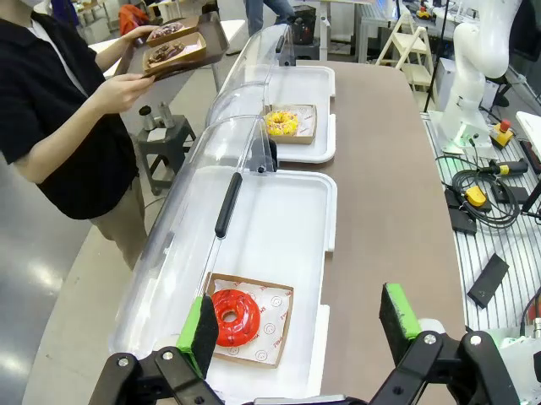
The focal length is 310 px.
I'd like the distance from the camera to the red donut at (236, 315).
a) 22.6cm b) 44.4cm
b
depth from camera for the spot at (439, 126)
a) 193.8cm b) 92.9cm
b
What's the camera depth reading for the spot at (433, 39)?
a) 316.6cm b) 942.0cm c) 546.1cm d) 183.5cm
d
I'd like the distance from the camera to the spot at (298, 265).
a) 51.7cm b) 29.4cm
a
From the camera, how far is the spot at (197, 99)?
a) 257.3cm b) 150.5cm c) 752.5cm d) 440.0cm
a
